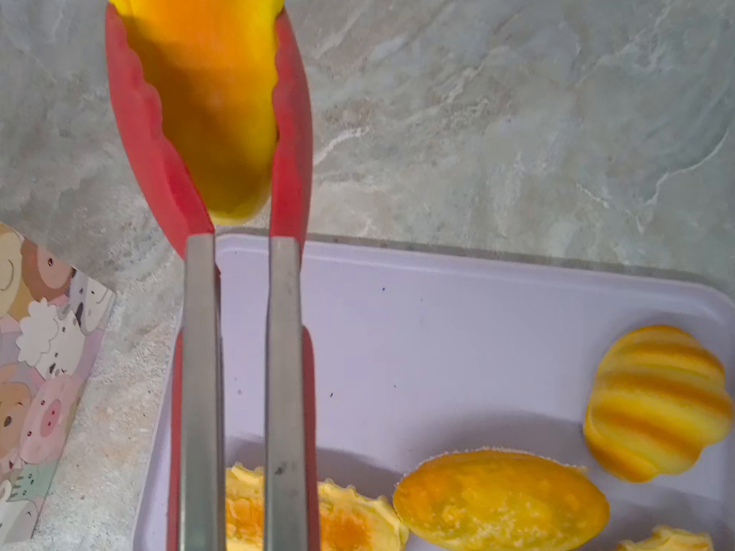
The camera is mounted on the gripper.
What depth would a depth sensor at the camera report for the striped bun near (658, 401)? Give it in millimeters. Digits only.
332
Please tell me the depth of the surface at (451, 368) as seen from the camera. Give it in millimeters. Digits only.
382
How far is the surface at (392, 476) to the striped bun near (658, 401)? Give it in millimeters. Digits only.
160
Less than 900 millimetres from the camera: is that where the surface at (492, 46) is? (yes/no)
Yes
